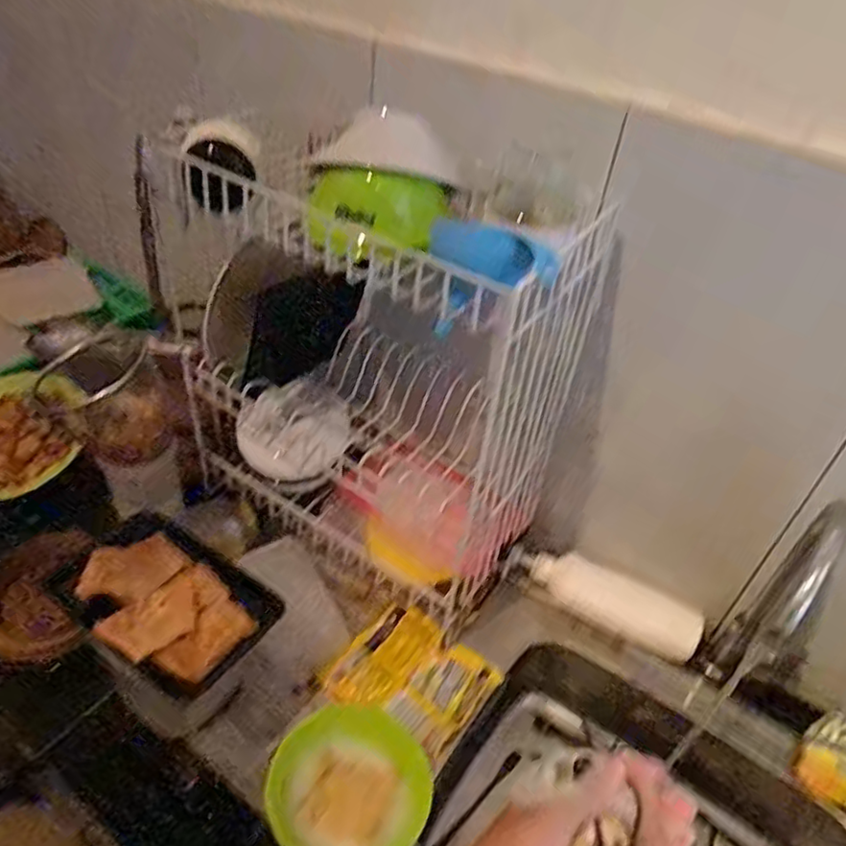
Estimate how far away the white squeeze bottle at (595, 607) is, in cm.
84.7
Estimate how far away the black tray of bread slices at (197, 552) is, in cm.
61.9
